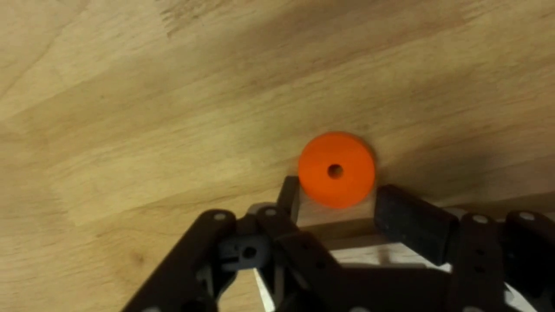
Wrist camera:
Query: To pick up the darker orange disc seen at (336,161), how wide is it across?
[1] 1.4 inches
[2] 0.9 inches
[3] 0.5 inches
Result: [1] 1.4 inches
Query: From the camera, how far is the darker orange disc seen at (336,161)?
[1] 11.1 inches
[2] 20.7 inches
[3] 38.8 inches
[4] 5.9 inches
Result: [4] 5.9 inches
